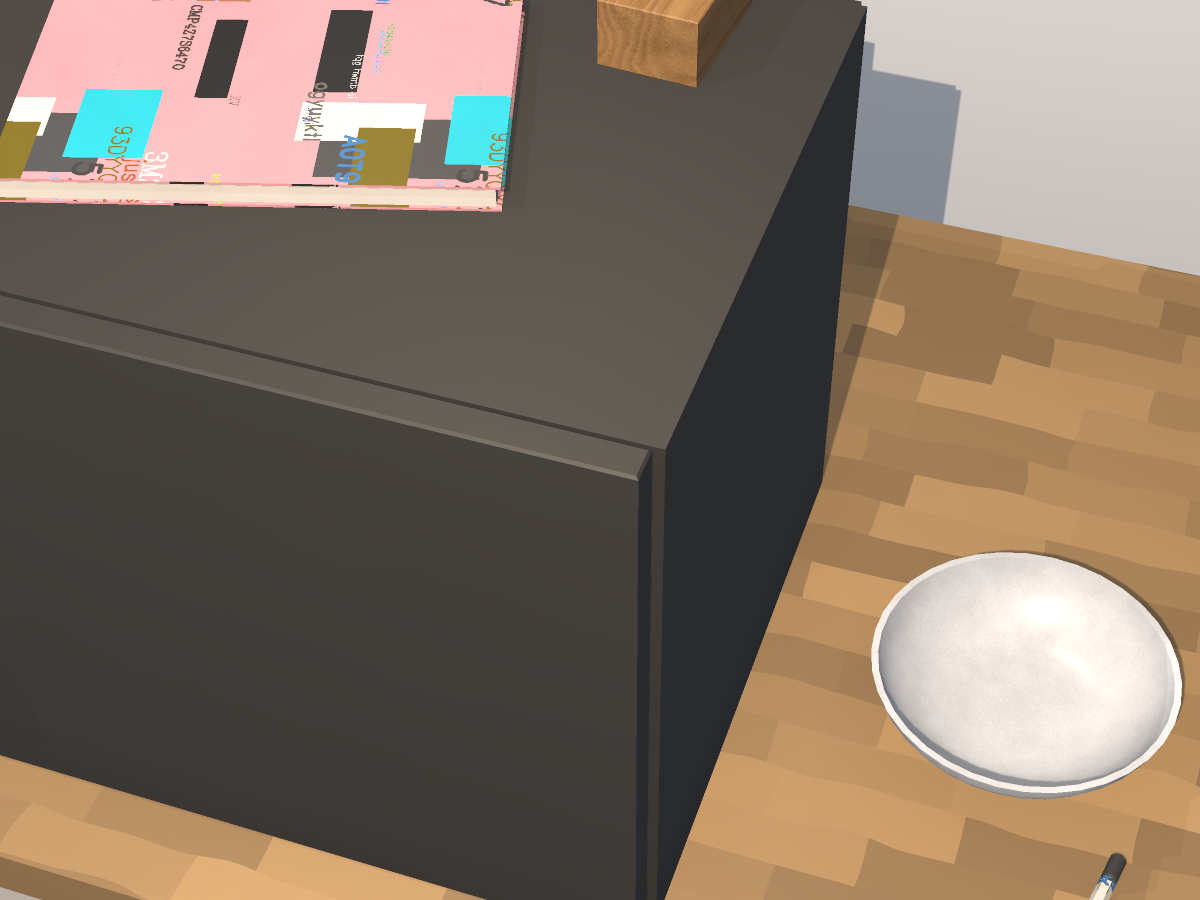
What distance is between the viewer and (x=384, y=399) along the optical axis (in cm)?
69.3

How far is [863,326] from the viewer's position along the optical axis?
1125mm

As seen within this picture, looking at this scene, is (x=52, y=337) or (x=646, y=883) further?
(x=646, y=883)

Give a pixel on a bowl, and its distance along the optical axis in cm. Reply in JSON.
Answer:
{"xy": [1026, 675], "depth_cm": 95.4}

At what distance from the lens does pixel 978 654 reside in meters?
0.962

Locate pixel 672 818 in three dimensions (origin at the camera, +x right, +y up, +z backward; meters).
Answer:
(0.029, -0.147, -0.850)

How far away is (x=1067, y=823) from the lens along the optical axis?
2.961 feet

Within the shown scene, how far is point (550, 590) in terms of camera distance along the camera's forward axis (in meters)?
0.720

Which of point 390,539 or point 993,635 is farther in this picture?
point 993,635

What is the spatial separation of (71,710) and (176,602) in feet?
0.369

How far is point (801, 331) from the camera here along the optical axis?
878 millimetres

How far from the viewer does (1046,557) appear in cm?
96.4

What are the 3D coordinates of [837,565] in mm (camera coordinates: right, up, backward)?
(112, -55, -1006)

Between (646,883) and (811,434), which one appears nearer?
(646,883)

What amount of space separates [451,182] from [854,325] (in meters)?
0.416

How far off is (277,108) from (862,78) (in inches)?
31.92

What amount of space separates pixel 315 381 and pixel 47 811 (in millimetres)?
311

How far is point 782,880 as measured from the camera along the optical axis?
884 mm
